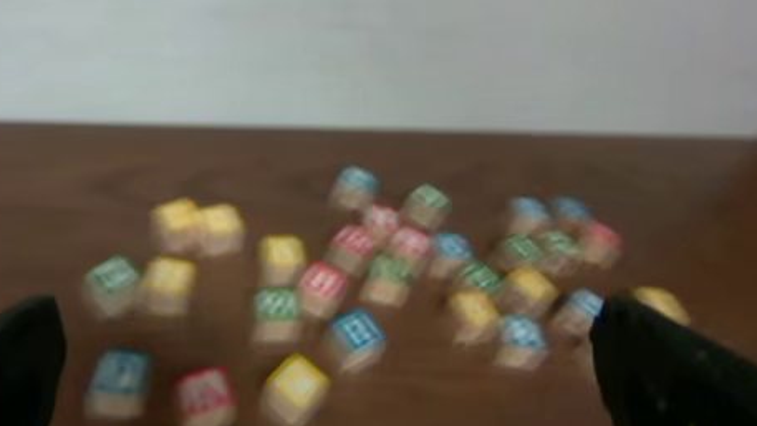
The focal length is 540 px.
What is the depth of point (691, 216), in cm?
71.5
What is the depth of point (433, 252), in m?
0.53
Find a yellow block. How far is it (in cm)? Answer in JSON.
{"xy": [298, 382], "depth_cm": 38.1}
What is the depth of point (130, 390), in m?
0.35
